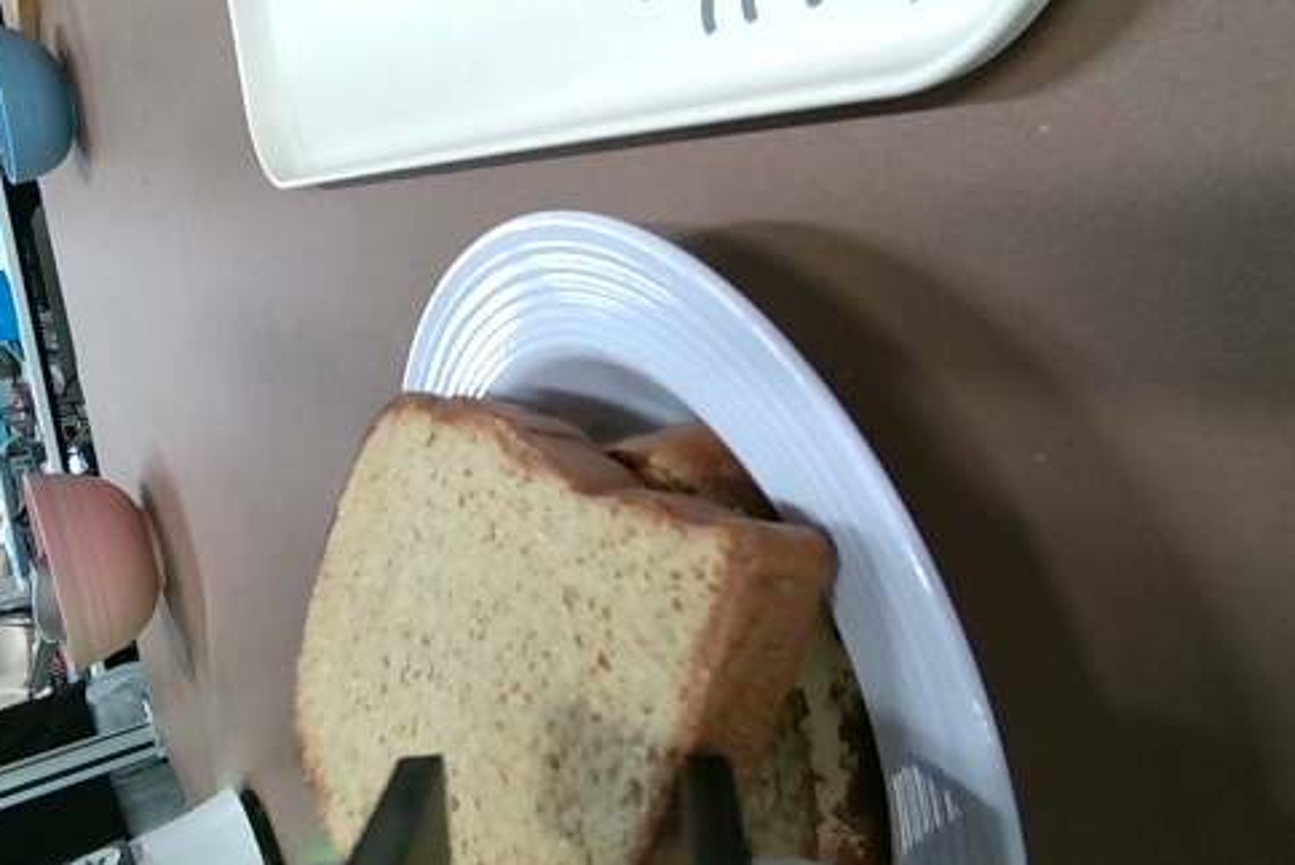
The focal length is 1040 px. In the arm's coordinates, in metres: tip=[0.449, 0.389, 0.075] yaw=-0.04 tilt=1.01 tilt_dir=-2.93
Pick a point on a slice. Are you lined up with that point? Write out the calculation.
Slice: at (544, 619)
Spot straight below the gripper: (599, 790)
Gap right in the picture ≈ -0.028 m
Gap up in the picture ≈ 0.017 m
Picture right, in the arm's axes = (cos(yaw), sin(yaw)) = (cos(-0.04), sin(-0.04)) = (0.999, -0.040)
Picture up, in the arm's axes = (-sin(yaw), cos(yaw)) = (0.040, 0.999)
Move = gap right * picture right + gap up * picture up = -0.028 * (0.999, -0.040) + 0.017 * (0.040, 0.999) = (-0.027, 0.018) m
Goal = tip + move = (0.449, 0.389) + (-0.027, 0.018) = (0.422, 0.407) m
Distance to move = sqrt((-0.027)^2 + 0.018^2) = 0.032 m
Lined up (within 0.02 m)? 0.032 >= 0.02, so no
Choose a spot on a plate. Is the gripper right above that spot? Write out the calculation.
Plate: at (573, 317)
Spot straight below the gripper: (599, 790)
Gap right in the picture ≈ -0.062 m
Gap up in the picture ≈ 0.063 m
Picture right, in the arm's axes = (cos(yaw), sin(yaw)) = (cos(-0.04), sin(-0.04)) = (0.999, -0.040)
Picture up, in the arm's axes = (-sin(yaw), cos(yaw)) = (0.040, 0.999)
Move = gap right * picture right + gap up * picture up = -0.062 * (0.999, -0.040) + 0.063 * (0.040, 0.999) = (-0.059, 0.065) m
Goal = tip + move = (0.449, 0.389) + (-0.059, 0.065) = (0.390, 0.454) m
Distance to move = sqrt((-0.059)^2 + 0.065^2) = 0.088 m
Lined up (within 0.02 m)? 0.088 >= 0.02, so no
